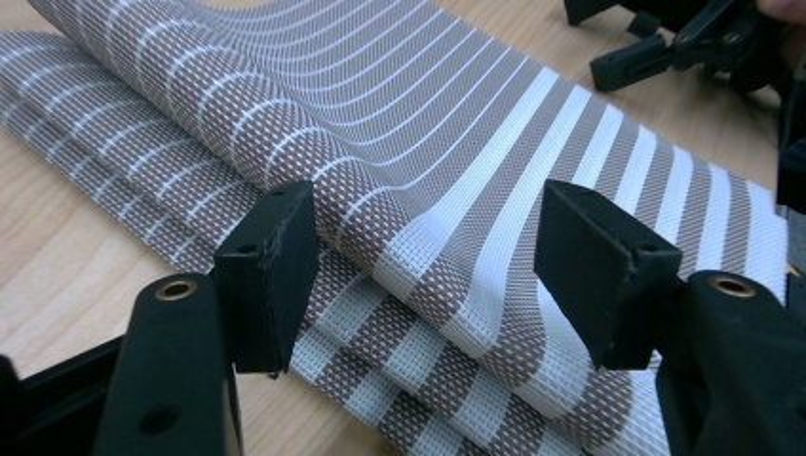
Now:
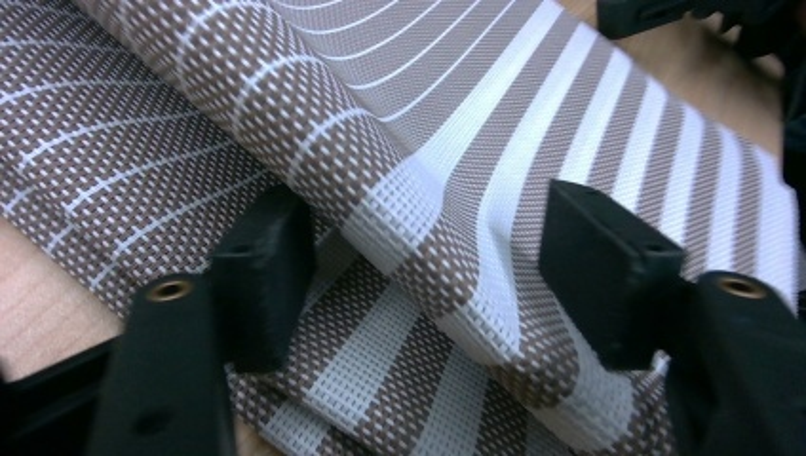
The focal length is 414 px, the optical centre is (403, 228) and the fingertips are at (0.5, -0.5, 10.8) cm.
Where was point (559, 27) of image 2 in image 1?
[556, 92]
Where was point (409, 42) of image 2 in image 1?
[425, 120]
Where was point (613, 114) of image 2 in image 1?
[605, 165]
